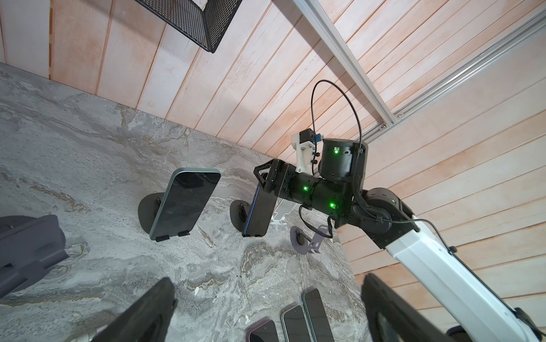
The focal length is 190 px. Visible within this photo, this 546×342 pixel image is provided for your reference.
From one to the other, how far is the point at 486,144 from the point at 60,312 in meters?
1.025

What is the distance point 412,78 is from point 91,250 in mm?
908

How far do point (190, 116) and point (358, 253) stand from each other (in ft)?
2.588

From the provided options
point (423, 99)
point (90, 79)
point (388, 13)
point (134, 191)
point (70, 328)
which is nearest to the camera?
point (70, 328)

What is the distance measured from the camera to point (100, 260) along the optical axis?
0.913 ft

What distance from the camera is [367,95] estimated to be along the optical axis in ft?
1.893

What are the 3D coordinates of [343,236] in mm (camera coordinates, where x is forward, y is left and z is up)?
(851, -336, -249)

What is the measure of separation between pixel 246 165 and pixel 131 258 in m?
0.375

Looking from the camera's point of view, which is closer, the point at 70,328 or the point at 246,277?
the point at 70,328

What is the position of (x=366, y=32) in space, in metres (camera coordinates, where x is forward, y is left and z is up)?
(0.469, -0.243, 0.329)

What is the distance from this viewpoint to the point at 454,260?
0.269 m

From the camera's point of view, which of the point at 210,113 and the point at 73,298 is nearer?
the point at 73,298

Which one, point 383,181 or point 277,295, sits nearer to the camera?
point 277,295

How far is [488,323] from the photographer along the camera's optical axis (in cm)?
24.8

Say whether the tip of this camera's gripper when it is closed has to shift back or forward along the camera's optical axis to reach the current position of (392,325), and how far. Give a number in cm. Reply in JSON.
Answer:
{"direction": "back", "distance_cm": 2.3}

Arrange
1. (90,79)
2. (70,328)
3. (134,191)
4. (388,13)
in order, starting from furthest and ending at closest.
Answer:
(388,13) > (90,79) > (134,191) > (70,328)

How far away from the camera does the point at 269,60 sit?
1.505ft

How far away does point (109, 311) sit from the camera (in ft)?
0.851

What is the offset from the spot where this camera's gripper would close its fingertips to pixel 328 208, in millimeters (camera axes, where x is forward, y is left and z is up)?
(230, -103, 0)

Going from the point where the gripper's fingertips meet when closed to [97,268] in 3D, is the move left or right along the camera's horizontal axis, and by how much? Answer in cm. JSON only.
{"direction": "left", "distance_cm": 24.1}

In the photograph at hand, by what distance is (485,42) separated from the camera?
1.887ft

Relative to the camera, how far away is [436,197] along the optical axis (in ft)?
2.153

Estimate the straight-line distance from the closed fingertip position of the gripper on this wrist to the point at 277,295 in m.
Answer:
0.419

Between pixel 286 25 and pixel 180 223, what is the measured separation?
426 mm

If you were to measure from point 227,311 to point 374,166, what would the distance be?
29.03 inches

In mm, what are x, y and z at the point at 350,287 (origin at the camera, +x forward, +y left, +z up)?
(679, -296, -367)

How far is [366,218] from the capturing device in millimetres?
279
